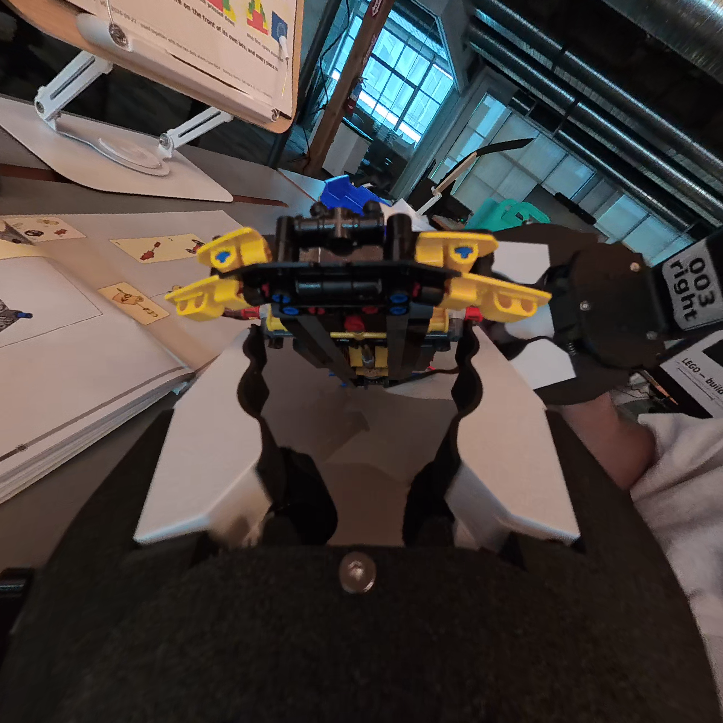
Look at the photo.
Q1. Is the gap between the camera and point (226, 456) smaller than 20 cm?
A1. Yes.

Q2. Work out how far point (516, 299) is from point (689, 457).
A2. 35.0 cm.

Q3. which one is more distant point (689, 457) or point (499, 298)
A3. Point (689, 457).

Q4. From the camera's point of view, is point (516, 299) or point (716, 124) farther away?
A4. Point (716, 124).

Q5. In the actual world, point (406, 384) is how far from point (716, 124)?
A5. 594.2 cm.

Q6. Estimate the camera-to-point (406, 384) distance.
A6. 15.8 cm.

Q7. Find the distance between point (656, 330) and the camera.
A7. 17.0 cm.

